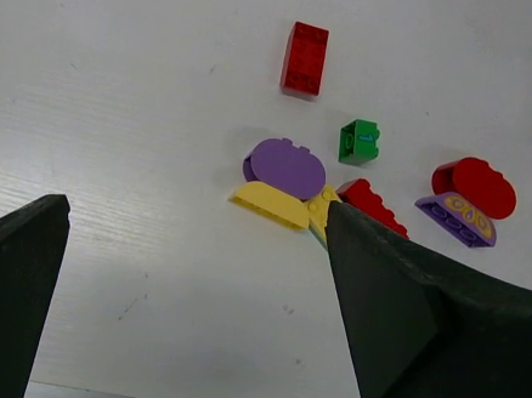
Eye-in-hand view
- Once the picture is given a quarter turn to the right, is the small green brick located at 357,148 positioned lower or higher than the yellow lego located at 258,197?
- lower
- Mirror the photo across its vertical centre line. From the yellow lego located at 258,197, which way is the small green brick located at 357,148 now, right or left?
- left
